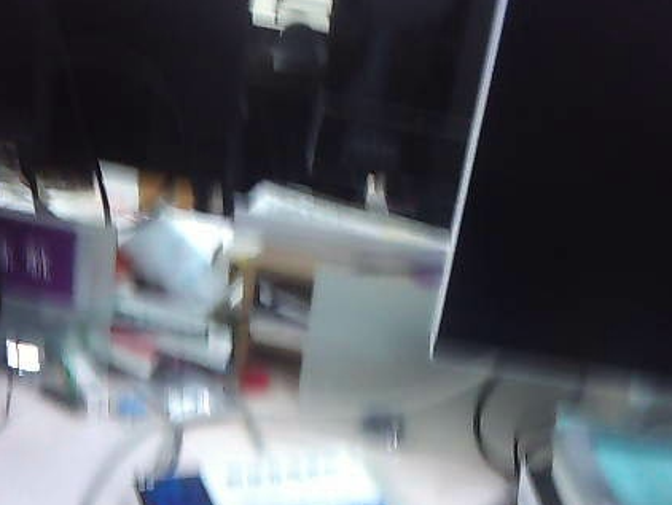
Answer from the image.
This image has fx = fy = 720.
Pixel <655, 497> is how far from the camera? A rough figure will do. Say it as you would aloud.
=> Twenty inches.
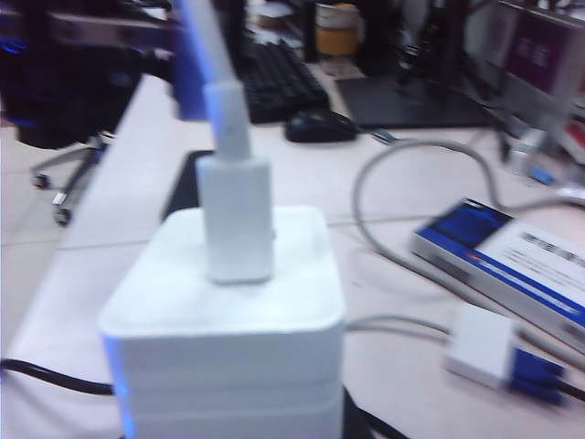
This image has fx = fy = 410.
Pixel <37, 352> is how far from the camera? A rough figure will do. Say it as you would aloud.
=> Thirteen inches.
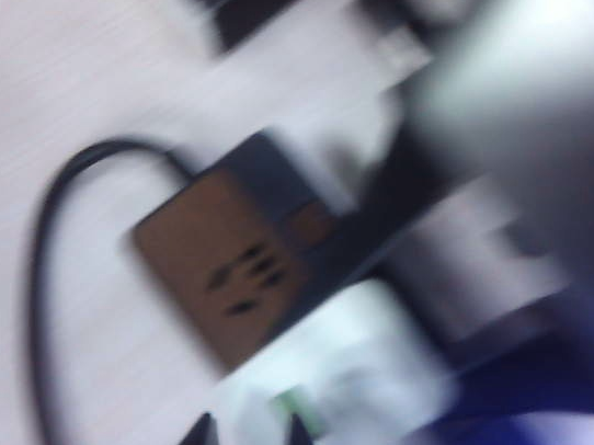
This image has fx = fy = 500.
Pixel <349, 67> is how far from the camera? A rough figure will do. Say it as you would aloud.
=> Nine inches.
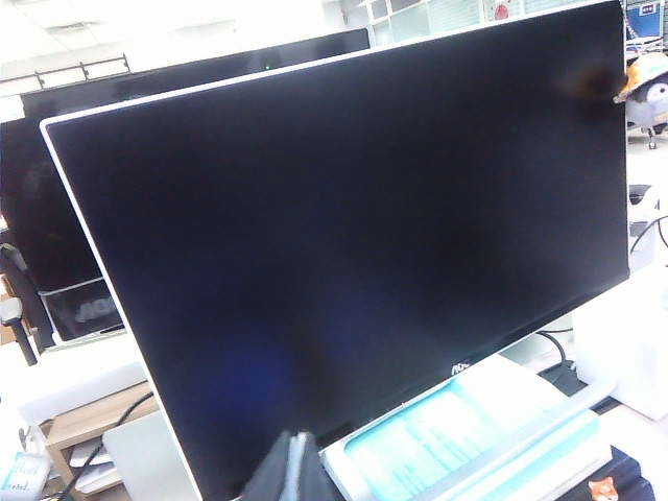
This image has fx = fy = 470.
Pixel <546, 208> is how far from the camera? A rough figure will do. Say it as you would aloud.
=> Nineteen inches.
